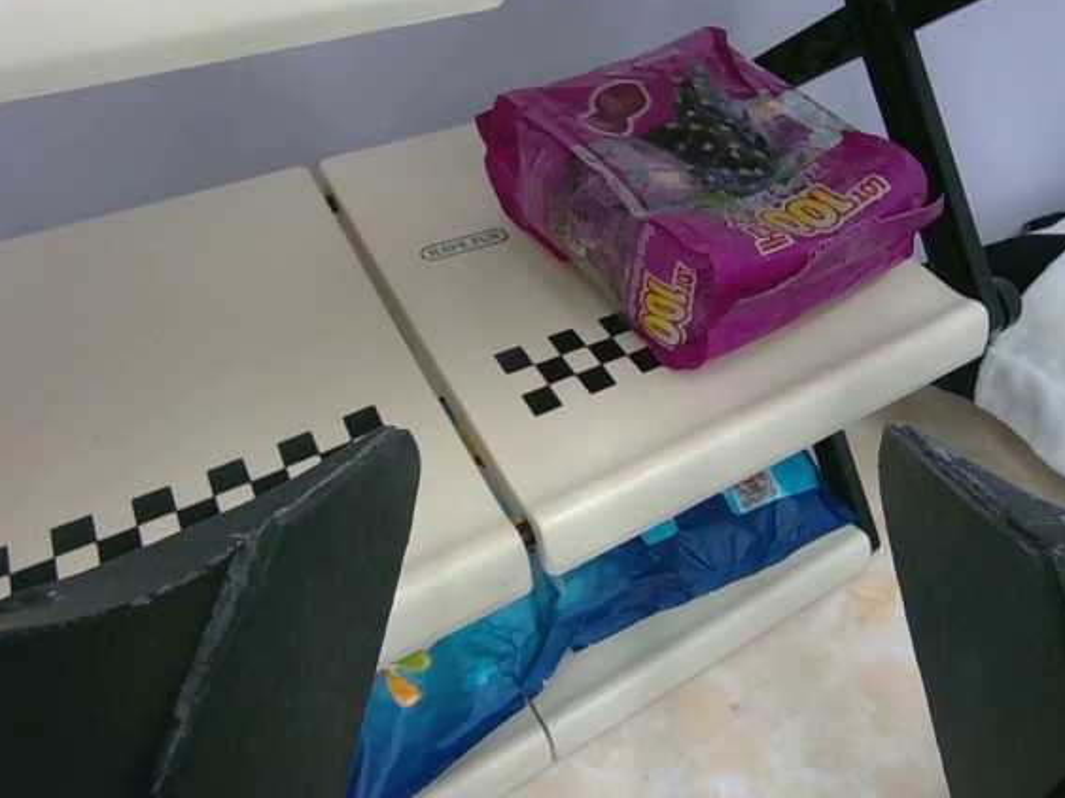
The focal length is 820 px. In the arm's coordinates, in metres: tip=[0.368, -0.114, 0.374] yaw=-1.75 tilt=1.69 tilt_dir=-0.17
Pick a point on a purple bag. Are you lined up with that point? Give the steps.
Purple bag: at (731, 207)
Where the gripper would land if lowered vertically: (614, 729)
Gap right in the image ≈ 0.038 m
Gap up in the image ≈ 0.178 m
Image right, in the arm's axes = (cos(yaw), sin(yaw)) = (cos(-1.75), sin(-1.75)) = (-0.178, -0.984)
Image up, in the arm's axes = (-sin(yaw), cos(yaw)) = (0.984, -0.178)
Move = gap right × image right + gap up × image up = 0.038 × (-0.178, -0.984) + 0.178 × (0.984, -0.178) = (0.168, -0.069) m
Target = tip + move = (0.368, -0.114) + (0.168, -0.069) = (0.536, -0.183) m
Distance to move = √(0.168² + (-0.069)²) = 0.182 m
Lined up (within 0.02 m)? 0.182 ≥ 0.02, so no
